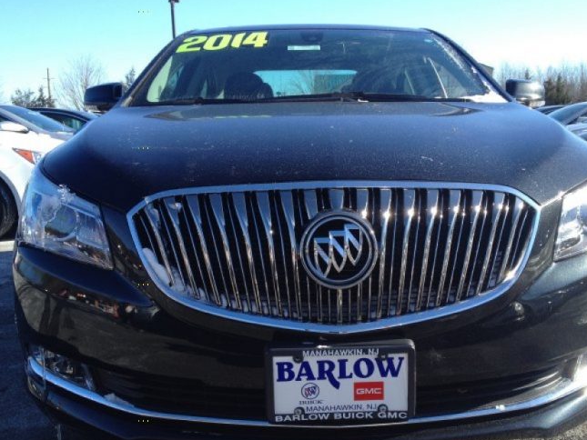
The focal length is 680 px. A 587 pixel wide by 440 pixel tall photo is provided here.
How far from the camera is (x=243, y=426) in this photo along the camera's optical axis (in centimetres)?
176

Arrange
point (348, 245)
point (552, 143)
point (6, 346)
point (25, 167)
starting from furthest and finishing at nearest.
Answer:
point (25, 167), point (6, 346), point (552, 143), point (348, 245)

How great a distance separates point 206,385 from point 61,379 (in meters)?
0.44

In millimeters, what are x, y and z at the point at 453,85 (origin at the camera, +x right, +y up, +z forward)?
(723, 606, 3050)

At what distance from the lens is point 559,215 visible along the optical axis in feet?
6.00

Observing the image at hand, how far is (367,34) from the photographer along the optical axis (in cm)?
351

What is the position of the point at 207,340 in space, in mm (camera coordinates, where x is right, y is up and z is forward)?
(-218, -305, 1713)

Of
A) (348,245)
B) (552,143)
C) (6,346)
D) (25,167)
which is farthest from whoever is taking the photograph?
(25,167)

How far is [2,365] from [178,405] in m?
1.79

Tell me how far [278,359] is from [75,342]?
1.86 ft

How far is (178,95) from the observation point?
3.05 metres

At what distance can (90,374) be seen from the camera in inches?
73.1

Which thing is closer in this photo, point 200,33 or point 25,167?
point 200,33

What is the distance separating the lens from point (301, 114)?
242 centimetres

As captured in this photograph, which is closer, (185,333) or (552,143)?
(185,333)

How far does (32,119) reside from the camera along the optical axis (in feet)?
34.8

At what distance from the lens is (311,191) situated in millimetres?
1728

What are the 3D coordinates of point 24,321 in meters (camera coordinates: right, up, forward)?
(-0.77, -0.29, 1.96)

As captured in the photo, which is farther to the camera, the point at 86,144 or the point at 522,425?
the point at 86,144

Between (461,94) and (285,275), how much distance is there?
163cm

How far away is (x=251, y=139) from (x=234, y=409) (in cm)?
79

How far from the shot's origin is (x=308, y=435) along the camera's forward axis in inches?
68.7

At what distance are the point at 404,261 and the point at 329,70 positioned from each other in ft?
5.48
